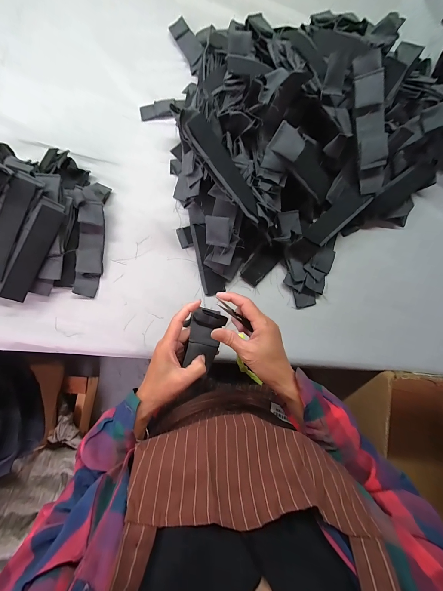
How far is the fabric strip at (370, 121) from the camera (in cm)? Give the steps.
Opposite edges: (366, 53), (374, 194)
Real size ~ 25.6 cm
Apparent size = sqrt((374 - 366)**2 + (194 - 53)**2) = 141 px
Focal length ~ 250 px
Distance = focal length * real size / apparent size = 250 * 25.6 / 141 = 45.4 cm
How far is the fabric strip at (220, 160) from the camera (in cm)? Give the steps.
Opposite edges: (185, 111), (257, 224)
Real size ~ 21.9 cm
Apparent size = sqrt((257 - 185)**2 + (224 - 111)**2) = 134 px
Distance = focal length * real size / apparent size = 250 * 21.9 / 134 = 40.9 cm
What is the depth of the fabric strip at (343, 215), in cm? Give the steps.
Opposite edges: (314, 244), (368, 195)
Real size ~ 14.9 cm
Apparent size = sqrt((368 - 314)**2 + (244 - 195)**2) = 73 px
Distance = focal length * real size / apparent size = 250 * 14.9 / 73 = 51.0 cm
